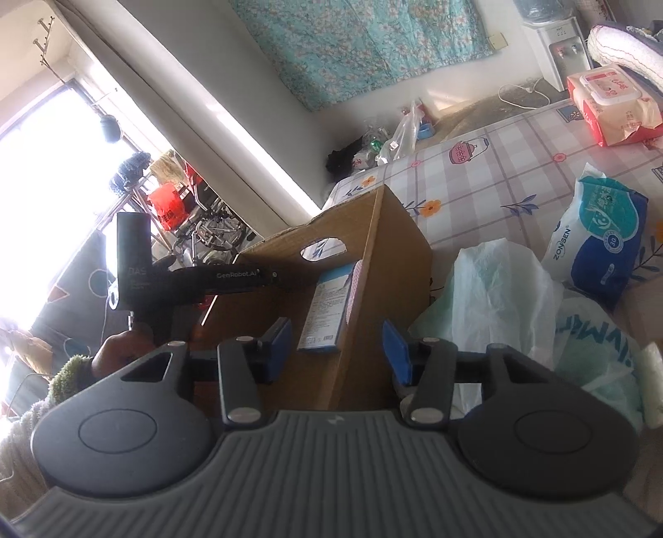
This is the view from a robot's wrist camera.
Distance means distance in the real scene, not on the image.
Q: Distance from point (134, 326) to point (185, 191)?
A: They're about 2.22 m apart.
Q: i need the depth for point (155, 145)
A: 2.42 m from the camera.
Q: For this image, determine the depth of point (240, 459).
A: It's 0.04 m away.
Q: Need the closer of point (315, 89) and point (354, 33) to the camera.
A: Point (354, 33), it seems.
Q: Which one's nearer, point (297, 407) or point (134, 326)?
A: Going with point (134, 326).
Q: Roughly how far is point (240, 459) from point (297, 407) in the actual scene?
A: Estimated: 0.36 m.
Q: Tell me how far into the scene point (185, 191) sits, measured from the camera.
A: About 2.15 m.
